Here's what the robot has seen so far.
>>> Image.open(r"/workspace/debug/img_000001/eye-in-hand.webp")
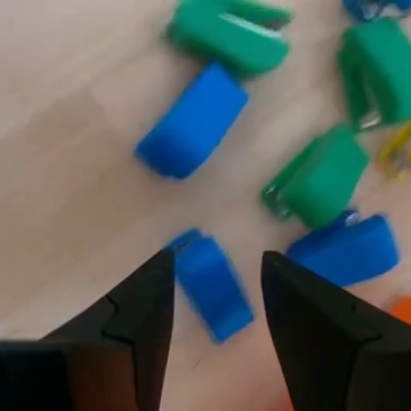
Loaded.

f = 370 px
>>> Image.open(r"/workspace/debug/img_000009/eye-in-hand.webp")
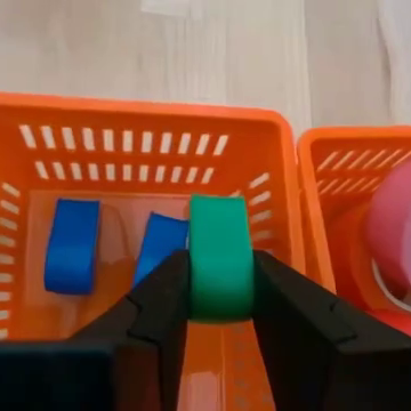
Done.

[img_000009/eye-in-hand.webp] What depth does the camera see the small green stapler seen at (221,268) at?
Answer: 0.10 m
